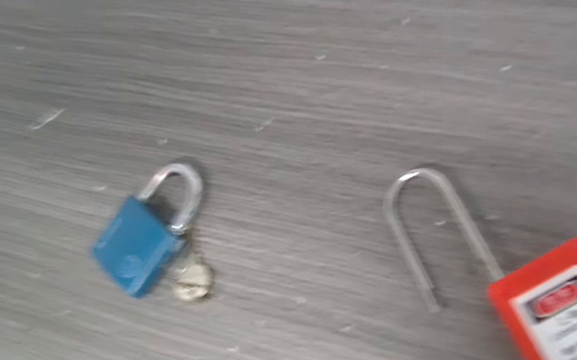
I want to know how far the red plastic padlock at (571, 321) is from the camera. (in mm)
Approximately 150 millimeters.
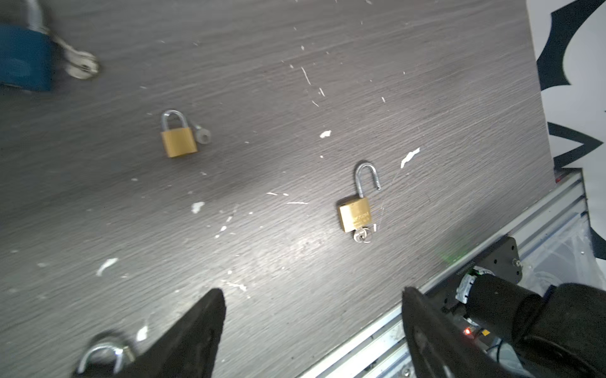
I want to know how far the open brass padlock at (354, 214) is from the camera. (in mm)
Approximately 225 millimeters.
